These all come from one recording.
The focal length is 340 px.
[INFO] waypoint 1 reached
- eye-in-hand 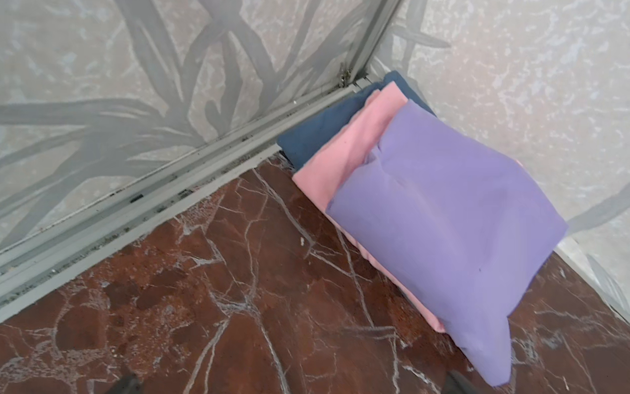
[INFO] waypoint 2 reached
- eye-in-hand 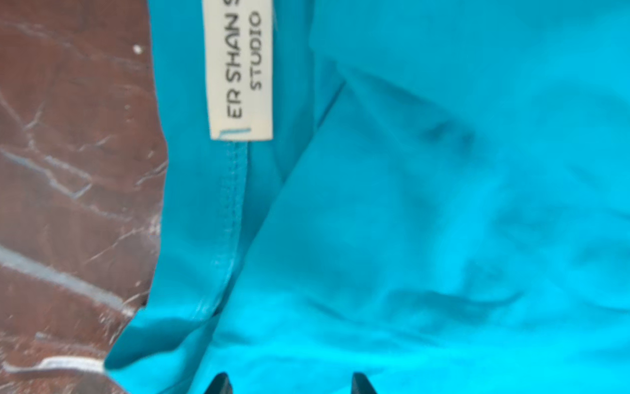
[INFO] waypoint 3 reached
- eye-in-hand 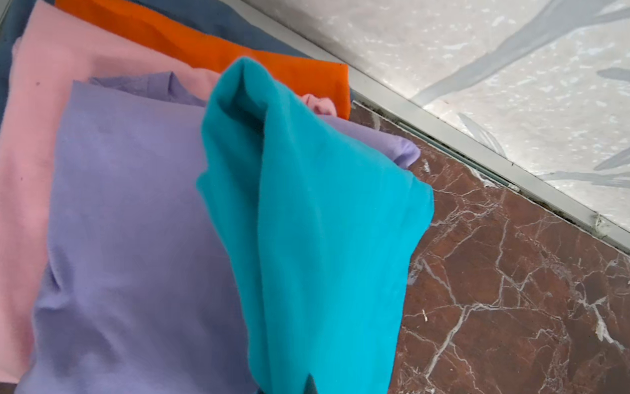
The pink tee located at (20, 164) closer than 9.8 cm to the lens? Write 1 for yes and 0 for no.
0
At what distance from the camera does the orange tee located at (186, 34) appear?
23.3 cm
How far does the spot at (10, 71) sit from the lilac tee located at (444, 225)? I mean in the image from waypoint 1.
35.0 cm
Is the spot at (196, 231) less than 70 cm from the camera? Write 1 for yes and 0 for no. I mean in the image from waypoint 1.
1
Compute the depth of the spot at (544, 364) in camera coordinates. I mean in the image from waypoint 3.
41.3 cm
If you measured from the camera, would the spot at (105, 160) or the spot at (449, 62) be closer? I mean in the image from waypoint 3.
the spot at (105, 160)
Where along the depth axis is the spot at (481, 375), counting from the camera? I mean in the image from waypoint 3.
37.5 cm
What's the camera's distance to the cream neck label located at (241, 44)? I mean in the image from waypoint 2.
7.9 cm
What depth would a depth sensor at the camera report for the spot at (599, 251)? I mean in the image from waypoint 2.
10.1 cm
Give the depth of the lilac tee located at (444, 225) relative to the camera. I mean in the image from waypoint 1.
31.5 cm
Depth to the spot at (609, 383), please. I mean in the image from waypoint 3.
45.8 cm
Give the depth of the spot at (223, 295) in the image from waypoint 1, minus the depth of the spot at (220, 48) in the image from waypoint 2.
22.0 cm
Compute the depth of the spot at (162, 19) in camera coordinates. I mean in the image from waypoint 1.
26.5 cm
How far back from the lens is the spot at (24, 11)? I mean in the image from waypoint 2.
7.5 cm
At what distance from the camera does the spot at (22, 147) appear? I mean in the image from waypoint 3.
16.5 cm
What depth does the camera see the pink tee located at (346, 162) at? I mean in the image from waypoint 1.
34.5 cm
